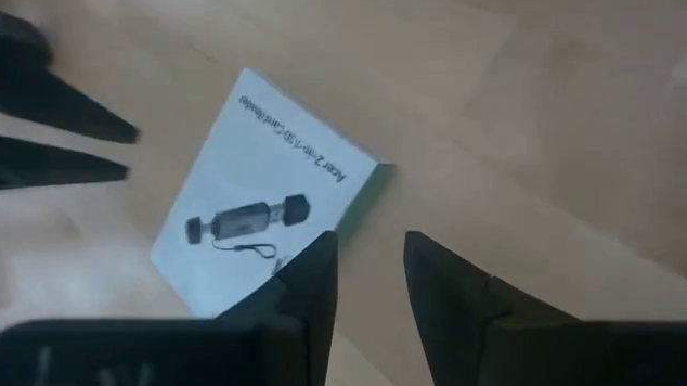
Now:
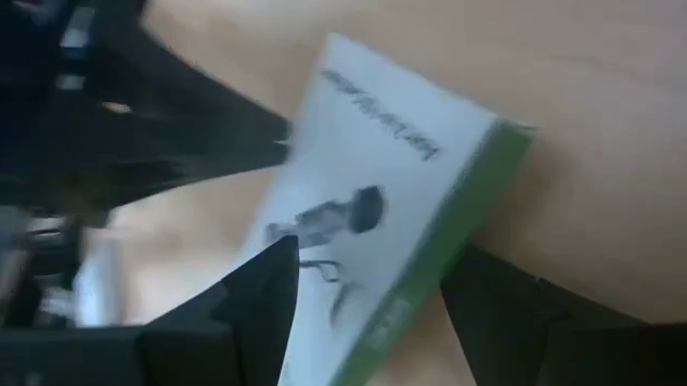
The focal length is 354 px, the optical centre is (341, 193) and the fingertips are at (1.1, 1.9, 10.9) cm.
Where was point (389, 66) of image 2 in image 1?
[302, 112]
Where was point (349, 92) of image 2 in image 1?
[272, 124]
